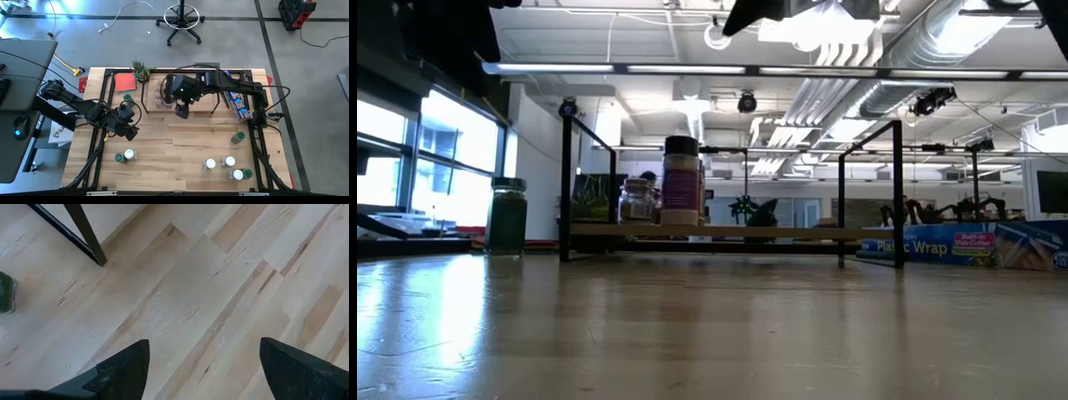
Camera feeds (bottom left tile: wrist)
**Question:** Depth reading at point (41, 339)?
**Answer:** The distance between the lens and point (41, 339) is 254 mm.

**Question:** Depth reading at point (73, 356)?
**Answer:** The distance between the lens and point (73, 356) is 255 mm.

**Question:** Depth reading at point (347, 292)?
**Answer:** The distance between the lens and point (347, 292) is 328 mm.

